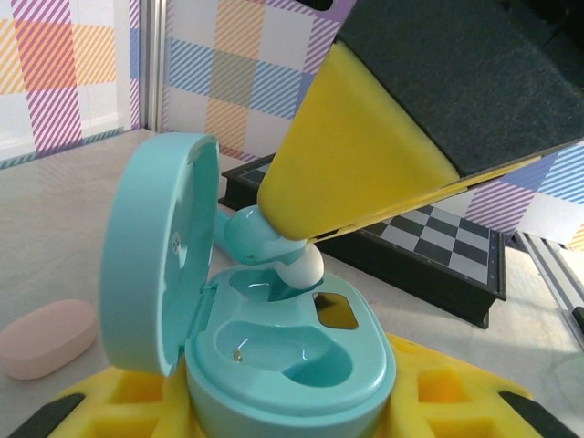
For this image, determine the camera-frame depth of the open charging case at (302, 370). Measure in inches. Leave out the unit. 2.6
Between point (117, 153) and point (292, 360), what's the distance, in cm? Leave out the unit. 57.9
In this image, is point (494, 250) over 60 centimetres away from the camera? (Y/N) N
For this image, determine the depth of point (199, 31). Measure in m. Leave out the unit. 0.656
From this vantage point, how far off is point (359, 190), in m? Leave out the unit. 0.070
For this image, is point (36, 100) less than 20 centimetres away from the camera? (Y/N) N
